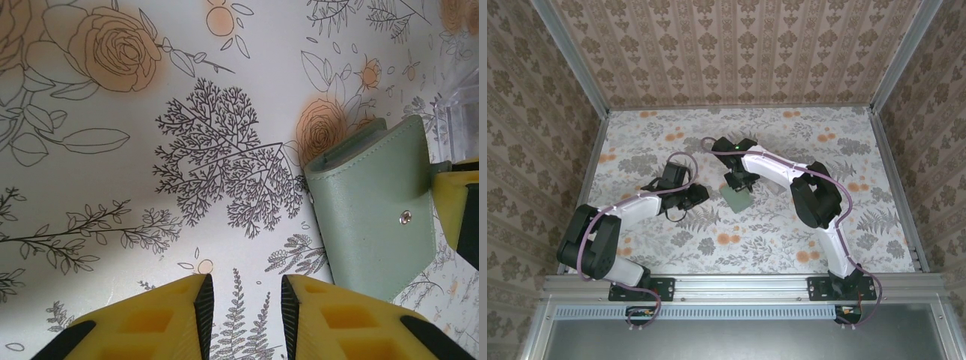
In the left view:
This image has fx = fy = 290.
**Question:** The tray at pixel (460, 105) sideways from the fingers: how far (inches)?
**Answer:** Maybe 7.2 inches to the right.

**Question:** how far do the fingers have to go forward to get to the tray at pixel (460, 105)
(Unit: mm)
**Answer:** About 178 millimetres, forward only.

